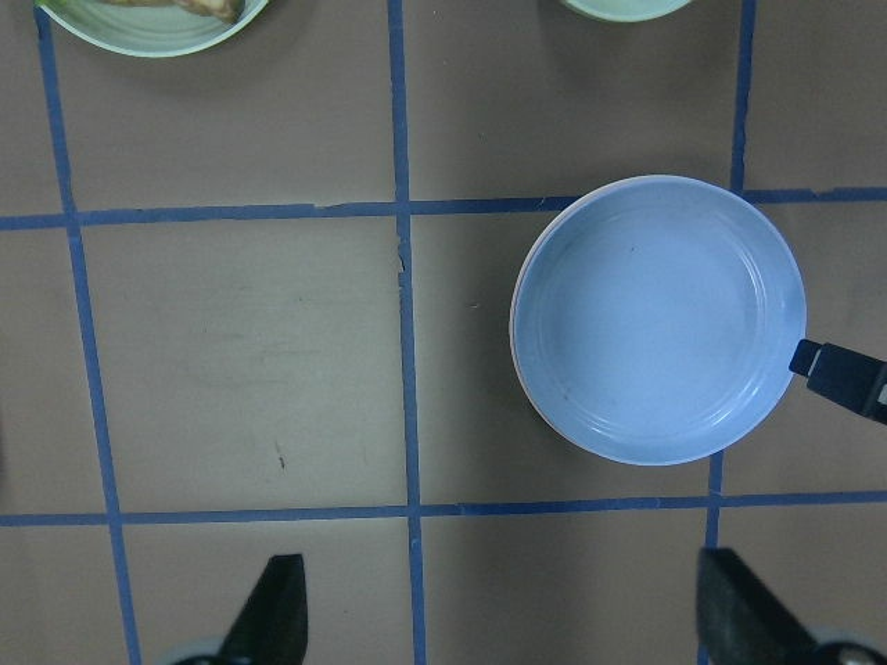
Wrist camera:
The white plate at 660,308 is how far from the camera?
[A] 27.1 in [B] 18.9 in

B

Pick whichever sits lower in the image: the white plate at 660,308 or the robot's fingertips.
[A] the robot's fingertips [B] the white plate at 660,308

A

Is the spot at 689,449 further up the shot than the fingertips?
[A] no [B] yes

B

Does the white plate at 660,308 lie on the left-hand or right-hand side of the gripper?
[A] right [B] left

A

